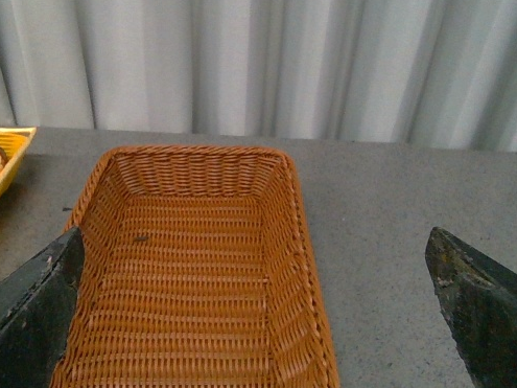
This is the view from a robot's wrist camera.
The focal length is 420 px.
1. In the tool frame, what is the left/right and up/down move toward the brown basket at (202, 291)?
Go 1.9cm left and 26.8cm down.
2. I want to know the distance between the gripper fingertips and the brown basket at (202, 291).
I'd put it at 34.2cm.
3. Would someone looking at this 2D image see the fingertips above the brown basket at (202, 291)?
Yes.
